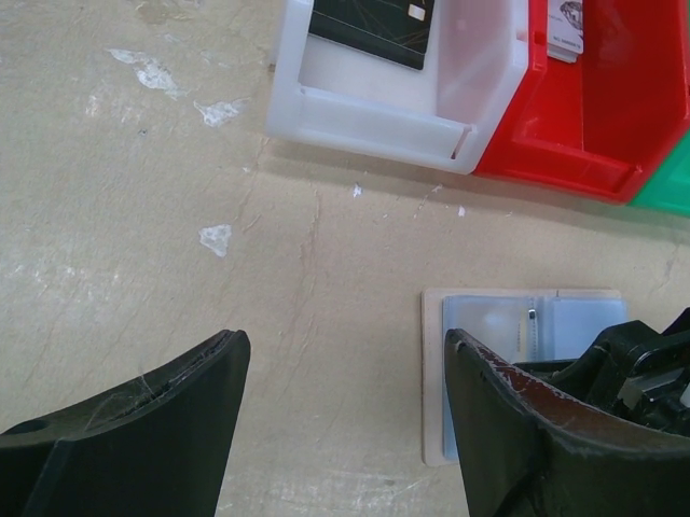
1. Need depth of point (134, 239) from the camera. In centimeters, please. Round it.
That's 23cm.
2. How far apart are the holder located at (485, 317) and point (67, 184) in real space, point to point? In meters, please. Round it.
Around 0.24m.
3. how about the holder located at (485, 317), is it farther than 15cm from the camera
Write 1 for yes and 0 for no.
1
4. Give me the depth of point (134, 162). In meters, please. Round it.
0.24m, roughly.
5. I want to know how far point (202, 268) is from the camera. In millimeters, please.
Maybe 242mm.
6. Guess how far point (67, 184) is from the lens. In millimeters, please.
The depth is 229mm.
